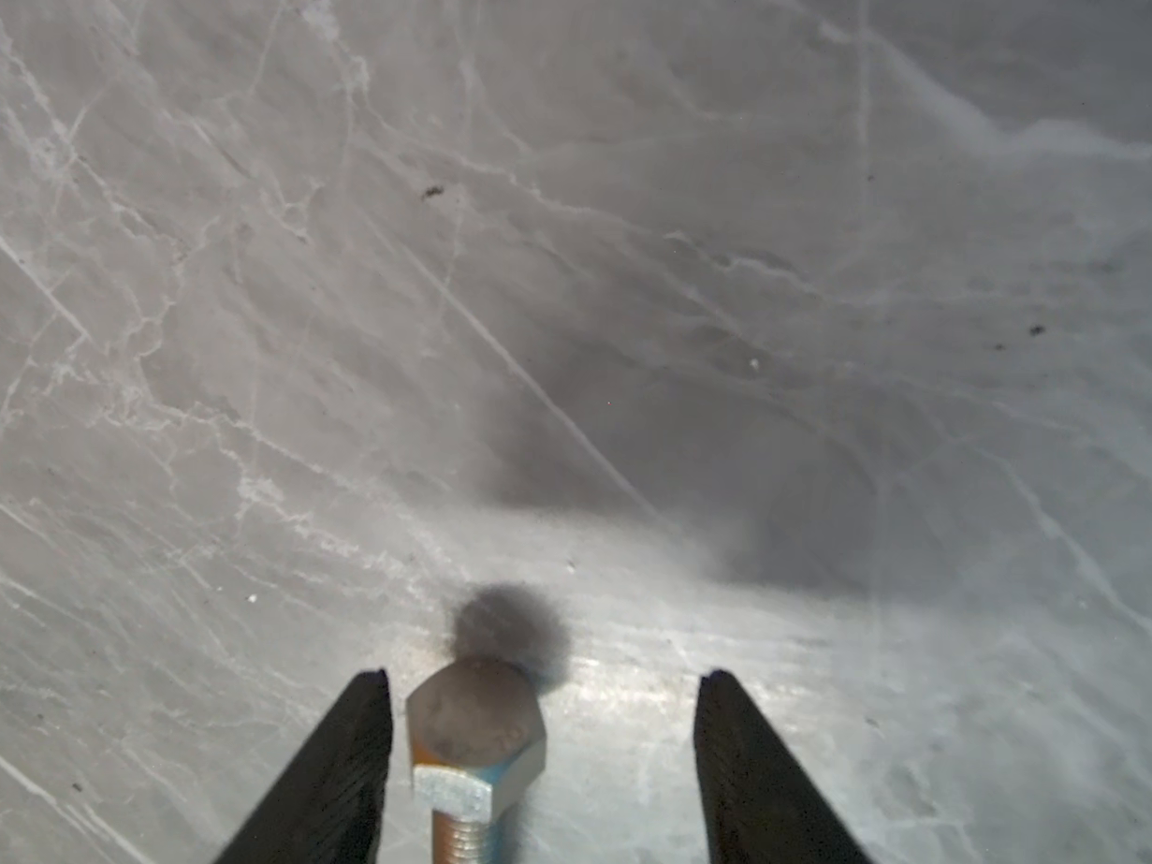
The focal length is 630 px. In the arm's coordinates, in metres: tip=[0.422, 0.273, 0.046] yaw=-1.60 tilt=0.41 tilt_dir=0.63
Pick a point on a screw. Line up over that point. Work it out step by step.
Screw: at (477, 761)
Spot straight below the gripper: (572, 606)
Gap right in the image ≈ -0.012 m
Gap up in the image ≈ -0.015 m
Image right, in the arm's axes = (cos(yaw), sin(yaw)) = (cos(-1.60), sin(-1.60)) = (-0.029, -1.000)
Image up, in the arm's axes = (-sin(yaw), cos(yaw)) = (1.000, -0.029)
Move = gap right * image right + gap up * image up = -0.012 * (-0.029, -1.000) + (-0.015) * (1.000, -0.029) = (-0.015, 0.012) m
Goal = tip + move = (0.422, 0.273) + (-0.015, 0.012) = (0.407, 0.285) m
Length of the move = sqrt((-0.015)^2 + 0.012^2) = 0.019 m
Lined up before the move (within 0.02 m)? 0.019 < 0.02, so yes
